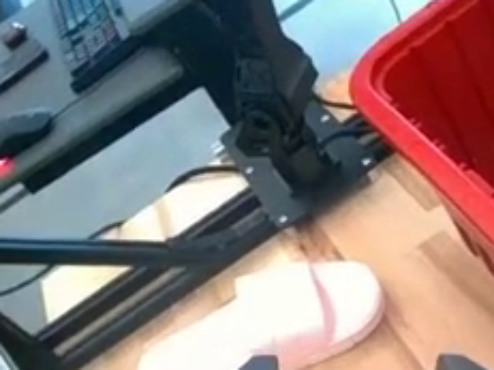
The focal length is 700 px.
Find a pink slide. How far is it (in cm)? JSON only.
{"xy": [302, 311], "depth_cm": 60.6}
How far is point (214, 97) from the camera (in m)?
1.019
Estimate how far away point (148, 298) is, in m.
0.767
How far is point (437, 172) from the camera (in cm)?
42.2
